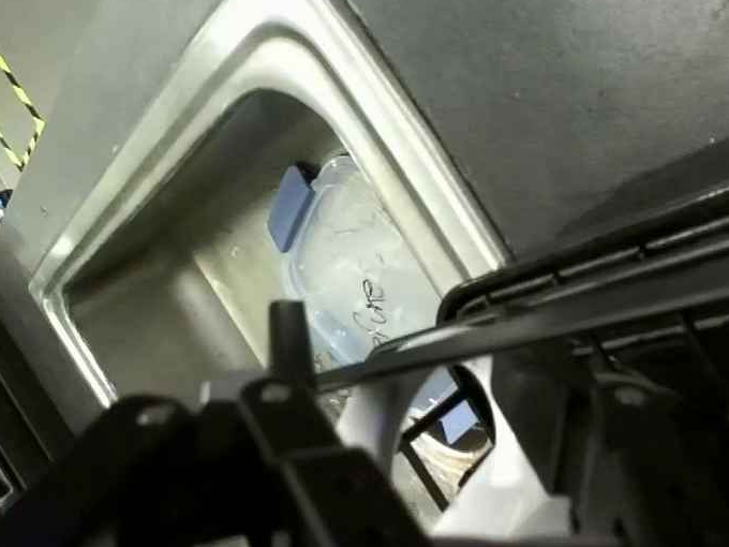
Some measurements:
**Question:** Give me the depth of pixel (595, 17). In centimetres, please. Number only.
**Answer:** 24.1

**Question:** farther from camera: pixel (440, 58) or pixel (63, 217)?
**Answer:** pixel (63, 217)

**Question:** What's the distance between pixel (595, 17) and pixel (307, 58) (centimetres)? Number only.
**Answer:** 11.8

